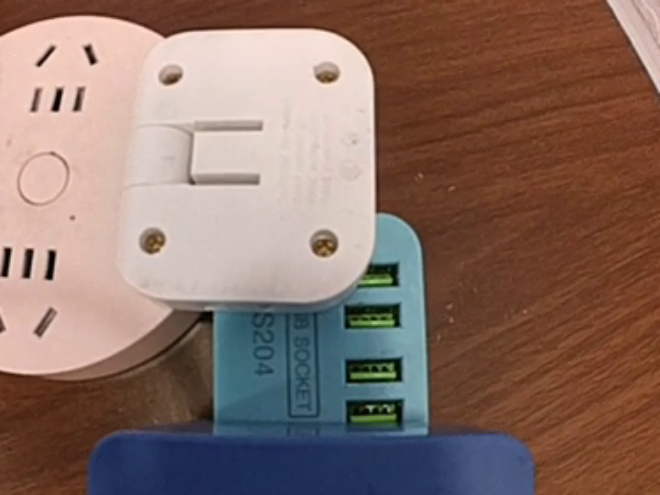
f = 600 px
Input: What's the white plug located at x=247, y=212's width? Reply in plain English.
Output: Around 5.3 centimetres across.
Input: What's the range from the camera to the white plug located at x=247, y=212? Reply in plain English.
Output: 12.3 centimetres.
